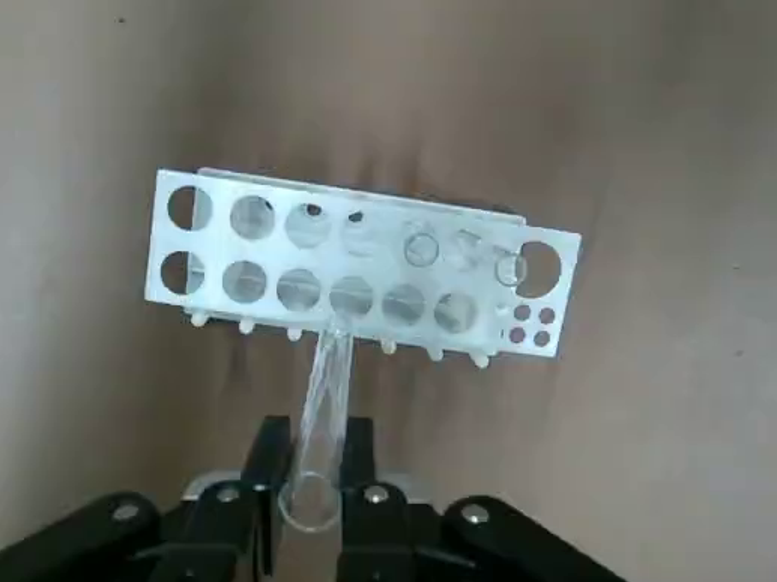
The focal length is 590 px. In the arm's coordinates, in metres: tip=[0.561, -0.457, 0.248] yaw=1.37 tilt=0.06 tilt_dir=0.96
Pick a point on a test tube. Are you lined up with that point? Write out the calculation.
Test tube: at (310, 500)
Spot straight below the gripper: (320, 448)
Error right in the image ≈ -0.002 m
Error up in the image ≈ 0.003 m
Image right, in the arm's axes = (cos(yaw), sin(yaw)) = (cos(1.37), sin(1.37)) = (0.199, 0.980)
Image up, in the arm's axes = (-sin(yaw), cos(yaw)) = (-0.980, 0.199)
Move = error right · image right + error up · image up = -0.002 · (0.199, 0.980) + 0.003 · (-0.980, 0.199) = (-0.003, -0.001) m
Goal = tip + move = (0.561, -0.457) + (-0.003, -0.001) = (0.558, -0.458) m
Length of the move = √((-0.003)² + (-0.001)²) = 0.003 m
Lined up (within 0.02 m)? 0.003 < 0.02, so yes
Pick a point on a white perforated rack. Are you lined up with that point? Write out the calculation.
White perforated rack: at (274, 251)
Spot straight below the gripper: (320, 448)
Error right in the image ≈ -0.025 m
Error up in the image ≈ 0.033 m
Image right, in the arm's axes = (cos(yaw), sin(yaw)) = (cos(1.37), sin(1.37)) = (0.199, 0.980)
Image up, in the arm's axes = (-sin(yaw), cos(yaw)) = (-0.980, 0.199)
Move = error right · image right + error up · image up = -0.025 · (0.199, 0.980) + 0.033 · (-0.980, 0.199) = (-0.037, -0.018) m
Goal = tip + move = (0.561, -0.457) + (-0.037, -0.018) = (0.524, -0.475) m
Length of the move = √((-0.037)² + (-0.018)²) = 0.041 m
Lined up (within 0.02 m)? 0.041 ≥ 0.02, so no
